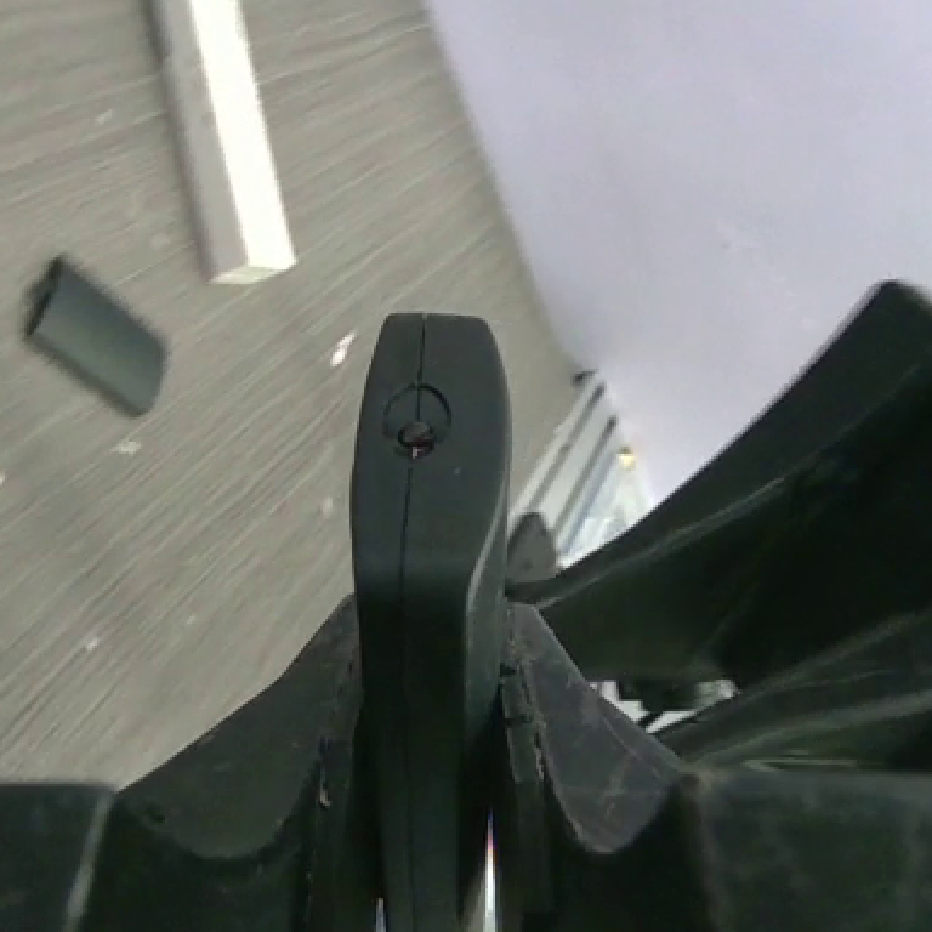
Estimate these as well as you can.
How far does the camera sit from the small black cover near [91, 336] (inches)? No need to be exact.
The camera is 15 in from the small black cover near [91, 336].
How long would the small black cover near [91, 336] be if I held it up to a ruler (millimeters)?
Around 59 mm long.
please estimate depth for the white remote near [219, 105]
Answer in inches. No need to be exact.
Depth: 18 in.
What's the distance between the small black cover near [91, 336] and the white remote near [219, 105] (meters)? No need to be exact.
My estimate is 0.13 m.
